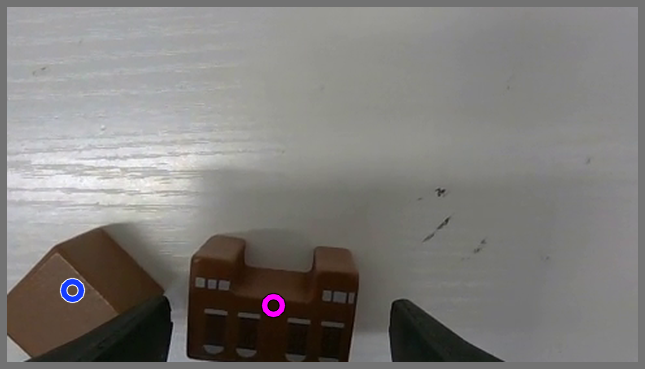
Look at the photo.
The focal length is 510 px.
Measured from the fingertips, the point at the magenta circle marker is 0.5 in away.
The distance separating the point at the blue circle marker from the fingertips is 2.2 in.
